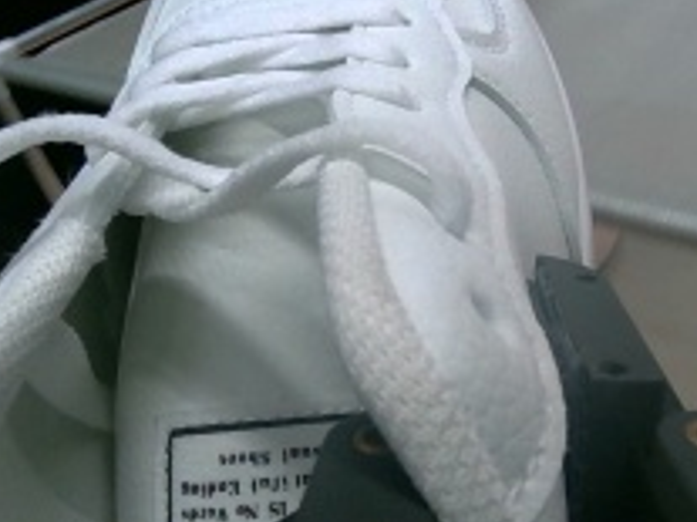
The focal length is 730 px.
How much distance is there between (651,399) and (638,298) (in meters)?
0.389

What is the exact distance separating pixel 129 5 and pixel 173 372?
0.450 m

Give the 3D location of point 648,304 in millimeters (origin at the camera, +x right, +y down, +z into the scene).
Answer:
(183, 27, 426)

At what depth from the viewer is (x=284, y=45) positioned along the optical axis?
107mm

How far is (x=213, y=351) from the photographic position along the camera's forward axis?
0.099 m

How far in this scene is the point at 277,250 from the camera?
0.101 metres

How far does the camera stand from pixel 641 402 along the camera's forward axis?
0.073 meters

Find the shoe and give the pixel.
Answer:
(318, 210)

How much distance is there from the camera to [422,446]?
0.063m

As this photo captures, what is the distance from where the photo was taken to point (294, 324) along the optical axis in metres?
0.097

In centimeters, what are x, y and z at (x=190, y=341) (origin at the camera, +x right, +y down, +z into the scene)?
(-2.0, 1.1, 10.0)

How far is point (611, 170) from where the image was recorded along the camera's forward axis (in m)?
0.237

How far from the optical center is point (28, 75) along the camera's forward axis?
41.7cm
